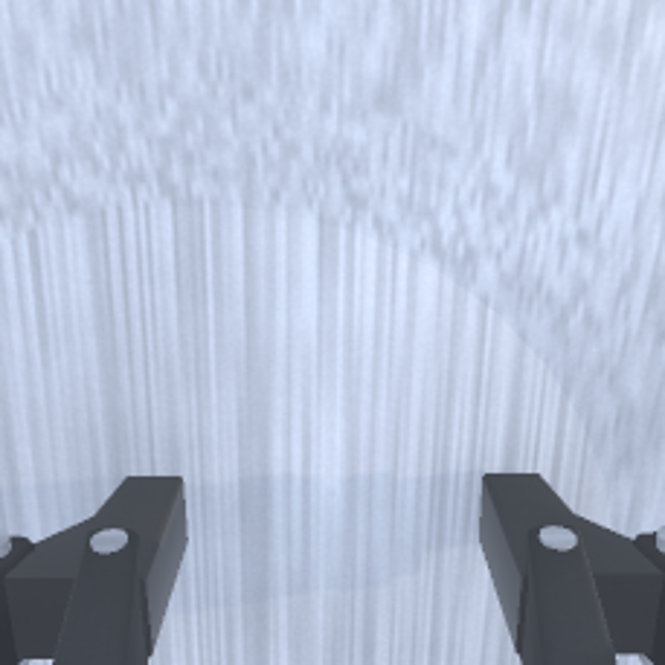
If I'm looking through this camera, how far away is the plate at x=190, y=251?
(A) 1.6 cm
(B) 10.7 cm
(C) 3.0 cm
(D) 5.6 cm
B
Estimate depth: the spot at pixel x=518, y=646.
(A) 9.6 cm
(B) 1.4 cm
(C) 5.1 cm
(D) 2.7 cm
A
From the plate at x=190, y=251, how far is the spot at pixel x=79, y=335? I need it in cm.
2.1 cm.
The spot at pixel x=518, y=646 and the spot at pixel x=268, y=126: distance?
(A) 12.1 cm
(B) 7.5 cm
B
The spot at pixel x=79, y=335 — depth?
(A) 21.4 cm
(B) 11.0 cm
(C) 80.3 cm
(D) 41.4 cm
B
